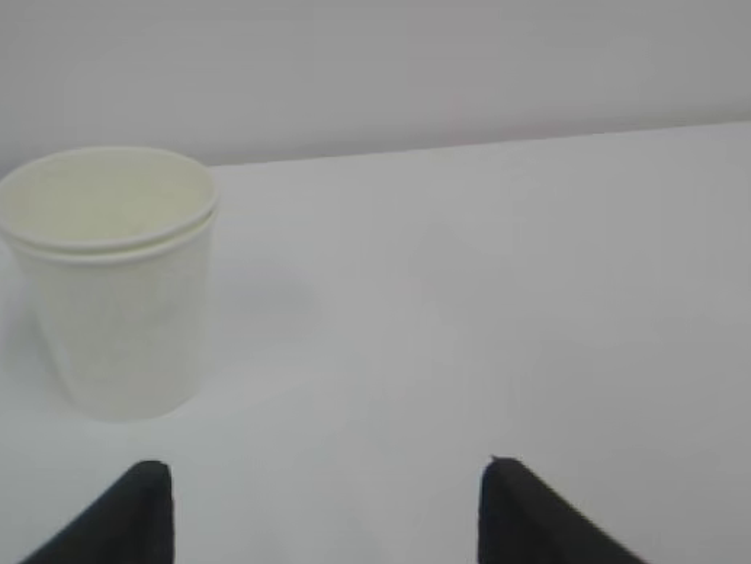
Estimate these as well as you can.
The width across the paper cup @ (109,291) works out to 6.0 cm.
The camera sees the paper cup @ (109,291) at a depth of 23.1 cm.
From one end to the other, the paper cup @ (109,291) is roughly 10.1 cm.
